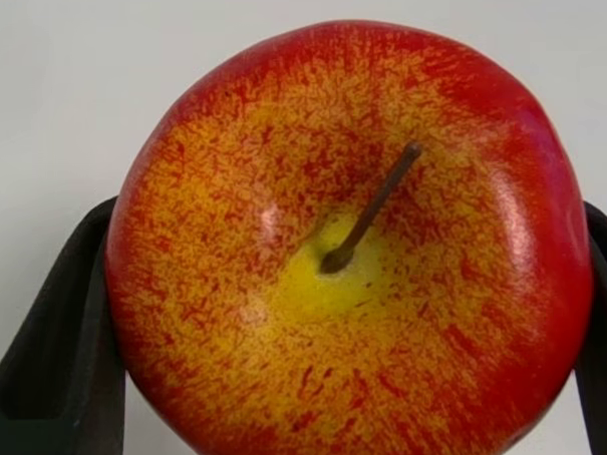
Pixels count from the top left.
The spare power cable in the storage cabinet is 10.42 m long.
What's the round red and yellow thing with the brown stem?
An apple, real or fake

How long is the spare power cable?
The spare power cable is 10.42 m long.

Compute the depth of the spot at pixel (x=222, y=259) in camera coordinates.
Approximately 86 millimetres

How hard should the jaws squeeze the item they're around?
Gently, just enough to hold it

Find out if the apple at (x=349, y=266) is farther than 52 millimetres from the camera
Yes

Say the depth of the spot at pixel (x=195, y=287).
Approximately 86 millimetres

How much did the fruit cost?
Can't tell from the photo

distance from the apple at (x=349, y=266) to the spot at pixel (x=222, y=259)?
Approximately 17 millimetres

